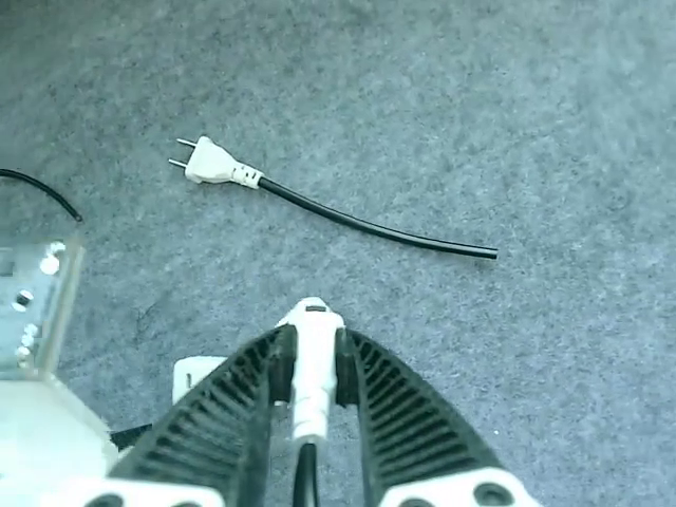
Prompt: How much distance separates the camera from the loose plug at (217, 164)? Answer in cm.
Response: The loose plug at (217, 164) sits about 25.5 centimeters away.

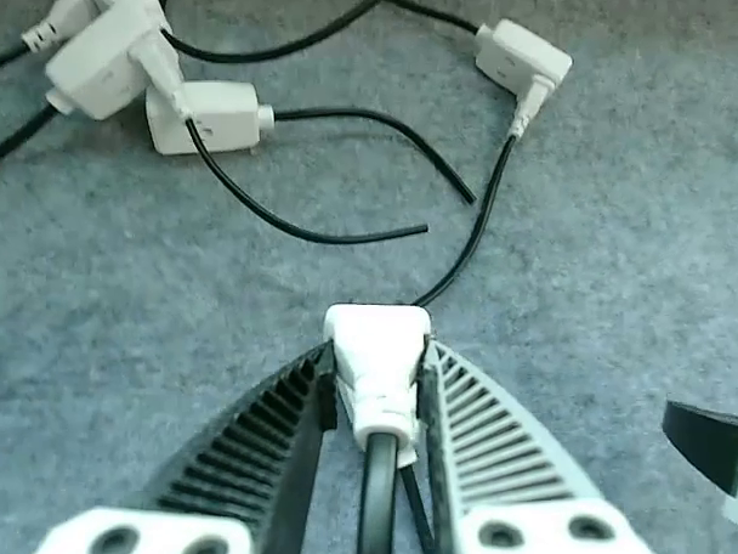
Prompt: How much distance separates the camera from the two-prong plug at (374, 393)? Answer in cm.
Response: The two-prong plug at (374, 393) sits about 11.4 centimeters away.

